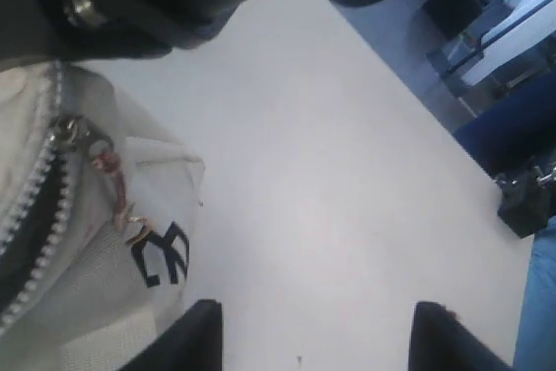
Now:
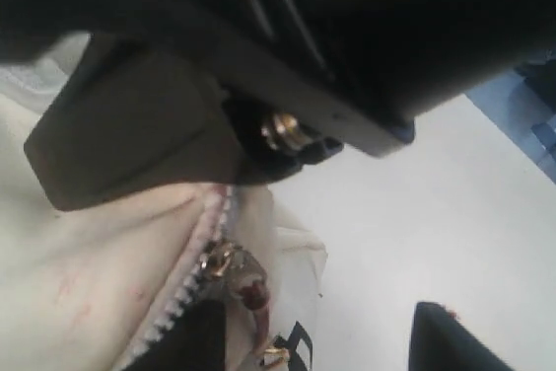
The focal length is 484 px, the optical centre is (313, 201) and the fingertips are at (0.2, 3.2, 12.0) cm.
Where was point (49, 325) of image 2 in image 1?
out of view
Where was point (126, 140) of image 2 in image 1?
out of view
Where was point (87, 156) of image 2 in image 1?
out of view
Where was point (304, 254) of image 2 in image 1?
[179, 164]
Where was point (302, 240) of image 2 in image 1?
[177, 152]
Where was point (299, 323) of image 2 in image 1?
[175, 223]
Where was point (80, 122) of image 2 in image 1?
out of view
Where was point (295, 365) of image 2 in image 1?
[170, 255]
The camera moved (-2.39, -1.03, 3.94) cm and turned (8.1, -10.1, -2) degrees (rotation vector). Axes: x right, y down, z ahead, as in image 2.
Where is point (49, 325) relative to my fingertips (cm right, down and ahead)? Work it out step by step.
In image 1: out of view, so can't triangulate
Estimated depth ~ 11.6 cm
Right of the camera = (x - centre x) * depth / focal length = (49 - 313) * 11.6 / 484 = -6.3 cm
Down from the camera = (y - centre y) * depth / focal length = (325 - 201) * 11.6 / 484 = 3.0 cm
From the fingertips = (right, down, depth) - fingertips = (-6.3, 3.0, 11.6) - (0.2, 3.2, 12.0) = (-6.5, -0.2, -0.4) cm
Between the fingers? no
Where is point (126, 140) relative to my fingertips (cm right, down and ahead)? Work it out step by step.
In image 1: out of view, so can't triangulate
Estimated depth ~ 10.1 cm
Right of the camera = (x - centre x) * depth / focal length = (126 - 313) * 10.1 / 484 = -3.9 cm
Down from the camera = (y - centre y) * depth / focal length = (140 - 201) * 10.1 / 484 = -1.3 cm
From the fingertips = (right, down, depth) - fingertips = (-3.9, -1.3, 10.1) - (0.2, 3.2, 12.0) = (-4.1, -4.5, -1.9) cm
Between the fingers? no
